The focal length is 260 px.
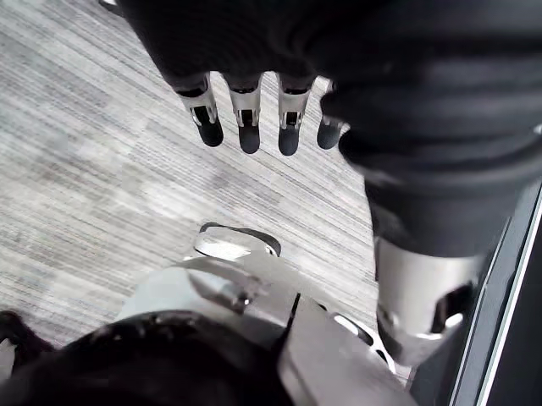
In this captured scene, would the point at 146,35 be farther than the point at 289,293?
No

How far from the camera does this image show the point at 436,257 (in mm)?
72

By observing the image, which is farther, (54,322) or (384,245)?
(54,322)

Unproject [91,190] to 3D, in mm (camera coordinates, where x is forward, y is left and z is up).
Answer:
(514, 375, 40)

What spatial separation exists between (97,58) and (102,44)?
3.2 centimetres

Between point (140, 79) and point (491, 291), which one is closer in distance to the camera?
point (140, 79)

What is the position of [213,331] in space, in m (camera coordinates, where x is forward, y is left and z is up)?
(0.095, 0.024, -0.045)

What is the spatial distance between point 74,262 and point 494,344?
0.98 metres

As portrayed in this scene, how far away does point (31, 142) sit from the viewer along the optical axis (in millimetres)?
486

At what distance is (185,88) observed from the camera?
0.12 metres

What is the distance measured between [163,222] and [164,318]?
0.50 metres

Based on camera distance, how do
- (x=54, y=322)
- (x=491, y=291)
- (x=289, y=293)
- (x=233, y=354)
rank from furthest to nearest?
(x=491, y=291) → (x=54, y=322) → (x=289, y=293) → (x=233, y=354)

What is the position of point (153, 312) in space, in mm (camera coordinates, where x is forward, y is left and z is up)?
(103, 50, -41)

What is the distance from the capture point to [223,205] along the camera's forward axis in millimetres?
592

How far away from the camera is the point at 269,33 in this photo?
0.214 ft

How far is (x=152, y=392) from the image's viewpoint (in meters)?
0.07

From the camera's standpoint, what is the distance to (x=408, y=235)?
7.1 cm

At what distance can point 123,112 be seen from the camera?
1.749ft

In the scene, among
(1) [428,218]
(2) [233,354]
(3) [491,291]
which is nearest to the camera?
(1) [428,218]

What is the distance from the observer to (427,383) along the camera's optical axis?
27.61 inches

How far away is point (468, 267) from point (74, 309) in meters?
0.65

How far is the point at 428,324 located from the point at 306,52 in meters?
0.09

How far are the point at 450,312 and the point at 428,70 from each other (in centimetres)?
7.5
